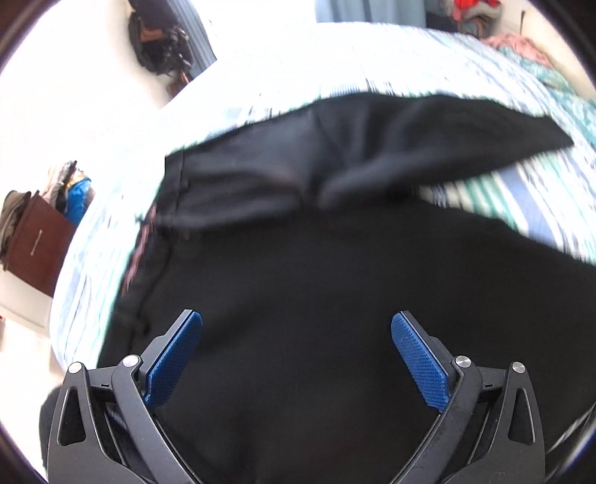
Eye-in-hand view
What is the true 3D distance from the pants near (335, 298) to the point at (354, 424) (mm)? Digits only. 84
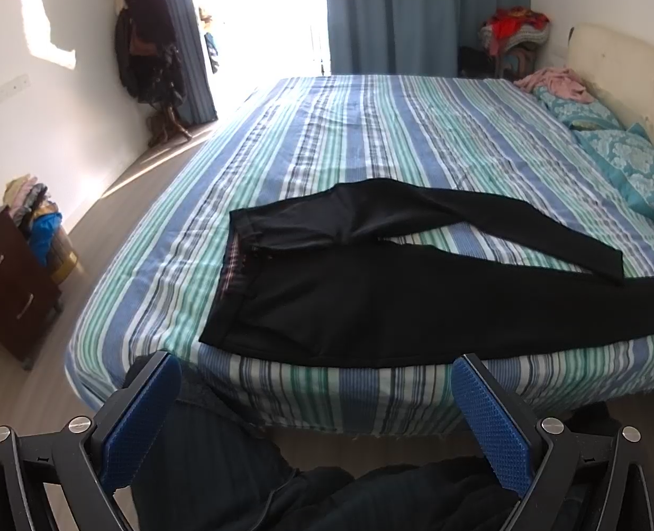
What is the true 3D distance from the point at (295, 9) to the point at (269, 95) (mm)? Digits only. 2064
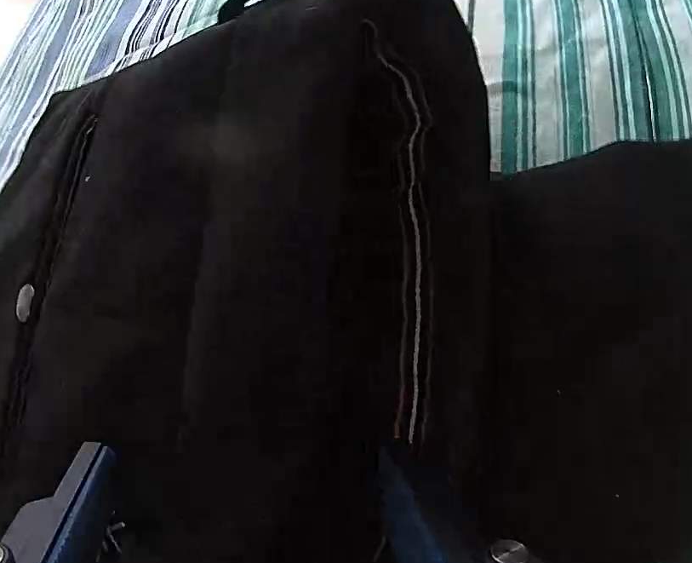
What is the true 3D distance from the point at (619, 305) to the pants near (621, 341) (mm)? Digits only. 9
